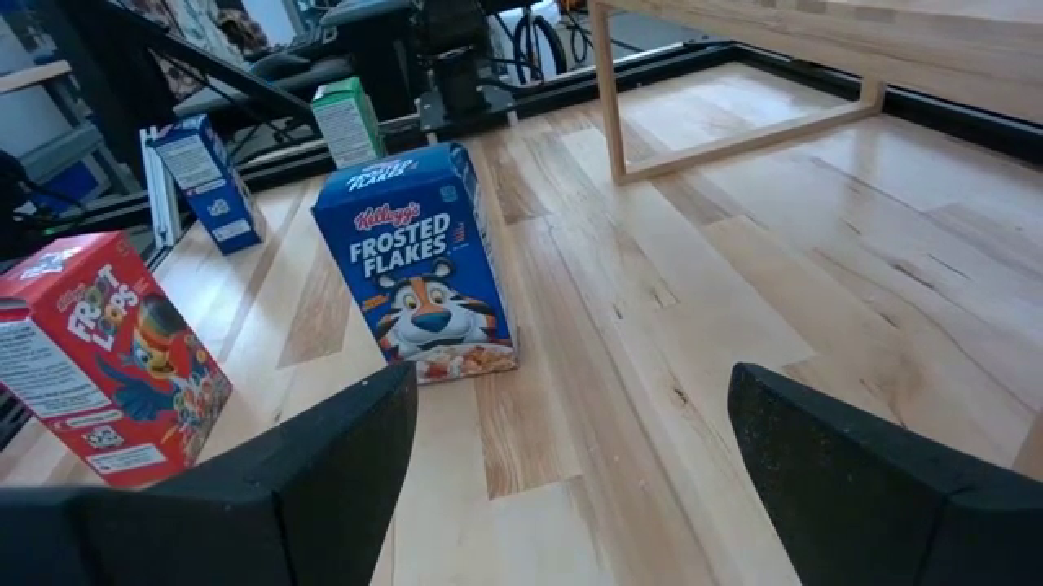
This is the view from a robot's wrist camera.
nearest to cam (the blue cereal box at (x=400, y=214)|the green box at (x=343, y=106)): the blue cereal box
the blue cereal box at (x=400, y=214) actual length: 12.7 centimetres
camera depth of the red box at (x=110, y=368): 25.9 centimetres
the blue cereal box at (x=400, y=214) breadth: 7.5 centimetres
